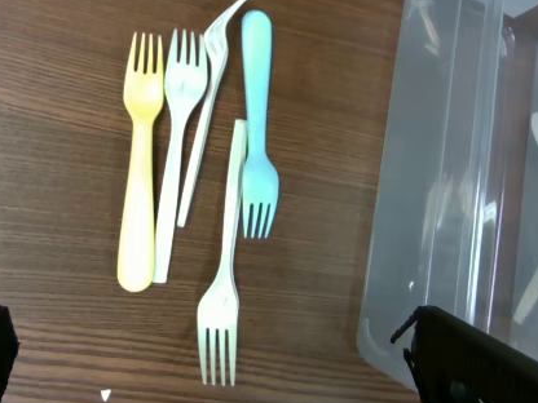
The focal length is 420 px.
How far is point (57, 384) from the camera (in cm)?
23.9
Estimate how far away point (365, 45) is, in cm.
32.2
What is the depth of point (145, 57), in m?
0.275
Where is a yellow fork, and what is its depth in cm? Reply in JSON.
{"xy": [144, 74], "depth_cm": 27.1}
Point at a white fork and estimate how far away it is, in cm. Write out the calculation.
Position in the image: (186, 69)
Endpoints: (172, 240), (189, 36)
Size in pixels = √((189 - 172)² + (240 - 36)²) = 205 px
True size ≈ 13.8 cm
Depth = focal length × true size / size in pixels = 420 × 13.8 / 205 = 28.3 cm
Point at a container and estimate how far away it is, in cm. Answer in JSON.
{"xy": [512, 53], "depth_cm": 35.7}
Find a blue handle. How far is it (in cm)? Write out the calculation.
Position in the image: (256, 29)
Endpoints: (257, 10), (257, 151)
Size in pixels = 151 - 10 = 141 px
True size ≈ 10.0 cm
Depth = focal length × true size / size in pixels = 420 × 10.0 / 141 = 29.8 cm
